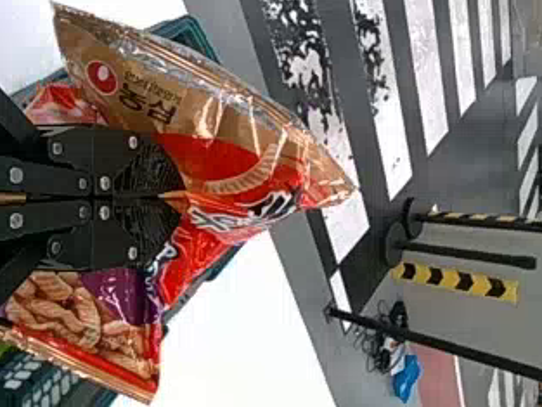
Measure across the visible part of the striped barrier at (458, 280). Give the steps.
Actual span ≈ 76.8 cm
Endpoints: (396, 268), (516, 292)
Span in pixels = √((516 − 396)² + (292 − 268)²) = 122 px
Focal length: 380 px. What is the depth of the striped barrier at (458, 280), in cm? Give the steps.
Depth = focal length × actual span / span in pixels = 380 × 76.8 / 122 = 239.2 cm
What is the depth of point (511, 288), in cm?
225.5
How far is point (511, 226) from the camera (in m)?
2.481
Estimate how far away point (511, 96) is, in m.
5.461
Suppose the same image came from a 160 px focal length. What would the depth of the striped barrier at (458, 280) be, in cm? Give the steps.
Depth = focal length × actual span / span in pixels = 160 × 76.8 / 122 = 100.7 cm
